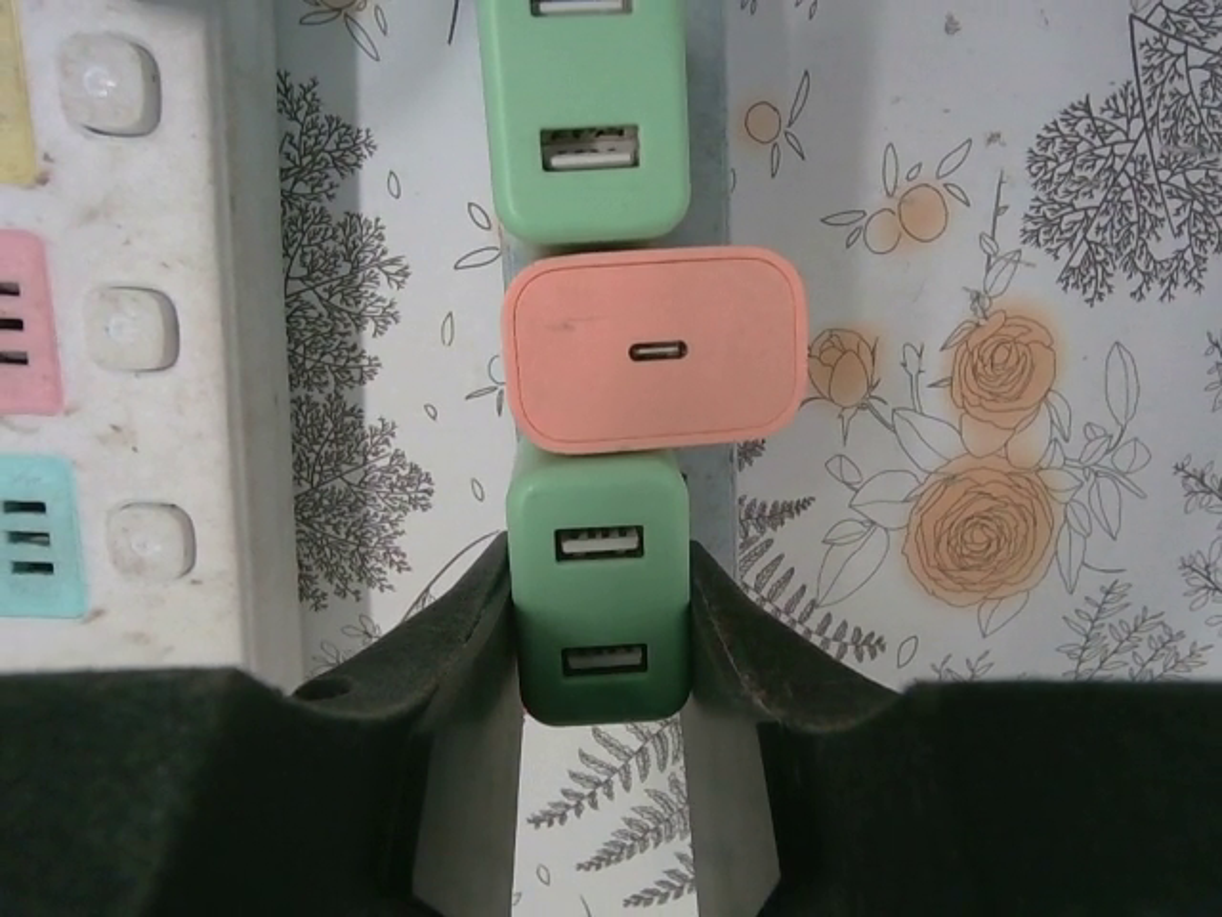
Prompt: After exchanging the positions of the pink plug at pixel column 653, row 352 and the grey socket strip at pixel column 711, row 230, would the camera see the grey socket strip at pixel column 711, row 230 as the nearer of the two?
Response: yes

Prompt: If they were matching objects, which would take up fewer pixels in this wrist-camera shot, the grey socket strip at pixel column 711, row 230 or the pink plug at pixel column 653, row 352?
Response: the grey socket strip

